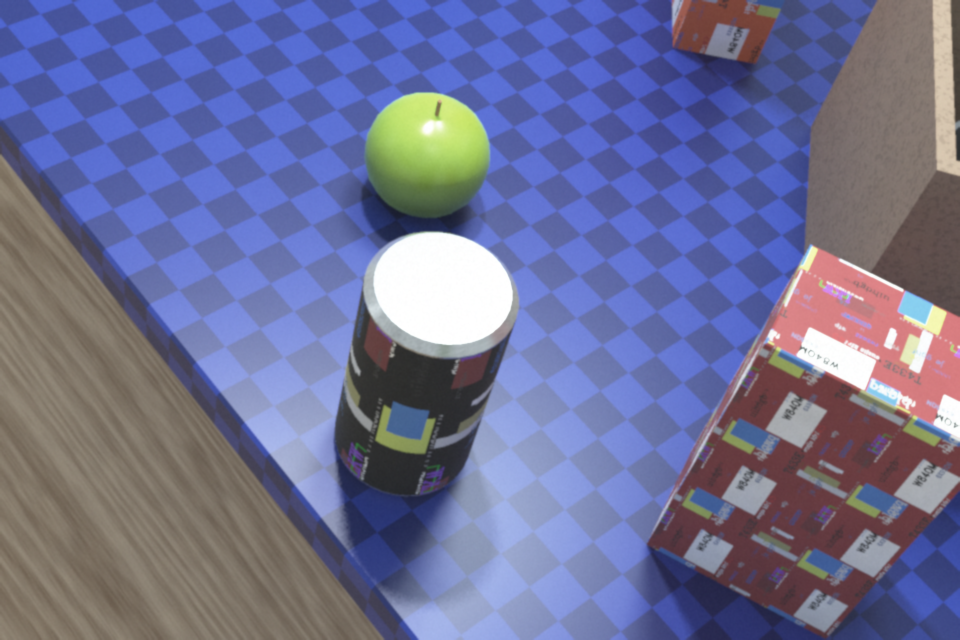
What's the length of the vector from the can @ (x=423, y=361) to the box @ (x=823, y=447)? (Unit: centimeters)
about 17 centimeters
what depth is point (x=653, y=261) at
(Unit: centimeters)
about 80 centimeters
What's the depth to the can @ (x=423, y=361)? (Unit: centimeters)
about 59 centimeters
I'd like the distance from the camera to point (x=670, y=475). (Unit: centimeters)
about 71 centimeters
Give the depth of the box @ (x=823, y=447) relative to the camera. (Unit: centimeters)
about 58 centimeters
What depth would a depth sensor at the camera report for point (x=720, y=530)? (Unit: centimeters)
about 65 centimeters
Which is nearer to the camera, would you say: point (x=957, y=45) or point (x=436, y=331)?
point (x=436, y=331)
